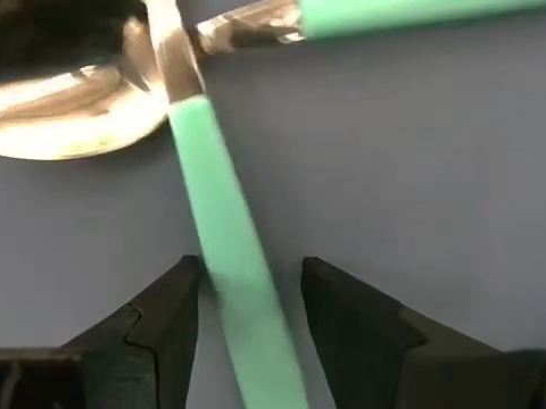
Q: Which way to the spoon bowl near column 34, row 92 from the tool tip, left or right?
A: left
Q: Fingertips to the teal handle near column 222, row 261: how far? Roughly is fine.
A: approximately 2 cm
